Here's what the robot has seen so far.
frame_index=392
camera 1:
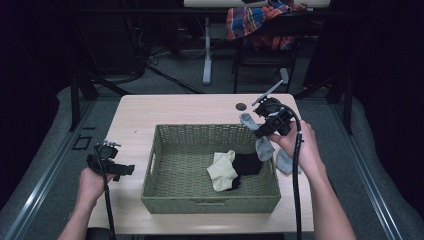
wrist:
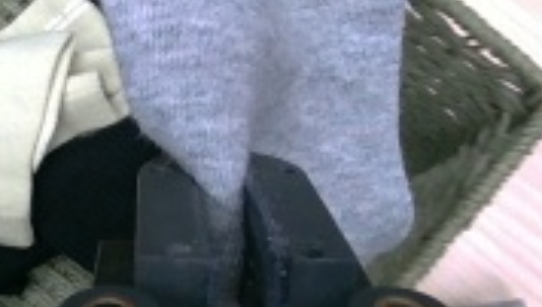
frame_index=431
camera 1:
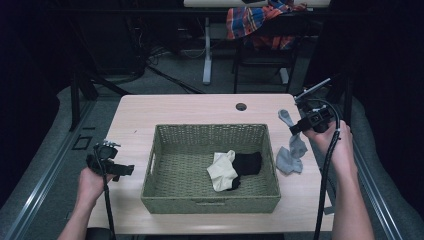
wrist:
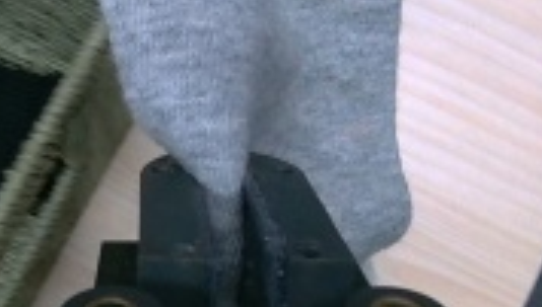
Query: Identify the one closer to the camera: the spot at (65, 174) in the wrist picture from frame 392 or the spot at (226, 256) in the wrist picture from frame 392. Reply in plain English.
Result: When the spot at (65, 174) in the wrist picture from frame 392 and the spot at (226, 256) in the wrist picture from frame 392 are compared by distance to the camera, the closer is the spot at (226, 256) in the wrist picture from frame 392.
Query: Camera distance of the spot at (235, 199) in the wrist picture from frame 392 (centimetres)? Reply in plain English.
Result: The distance from the camera to the spot at (235, 199) in the wrist picture from frame 392 is 10.3 centimetres.
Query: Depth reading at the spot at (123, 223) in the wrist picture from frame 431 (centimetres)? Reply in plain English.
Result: Looking through the camera, the spot at (123, 223) in the wrist picture from frame 431 is about 29.4 centimetres away.
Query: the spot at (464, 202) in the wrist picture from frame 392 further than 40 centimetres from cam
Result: No
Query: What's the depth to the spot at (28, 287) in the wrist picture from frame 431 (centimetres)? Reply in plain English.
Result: The camera is separated from the spot at (28, 287) in the wrist picture from frame 431 by 24.7 centimetres.
